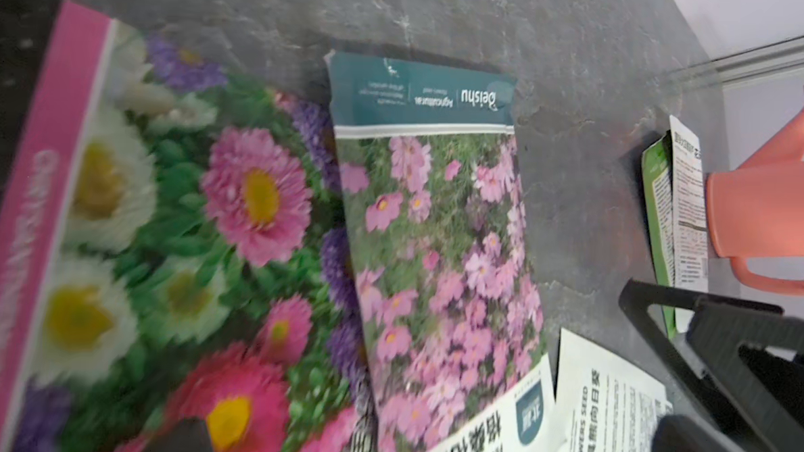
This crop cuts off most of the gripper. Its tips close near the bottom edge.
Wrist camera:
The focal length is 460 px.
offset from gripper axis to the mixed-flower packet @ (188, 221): 6.1 cm to the left, then 2.7 cm up.
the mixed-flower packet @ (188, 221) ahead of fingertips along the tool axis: 4.0 cm.
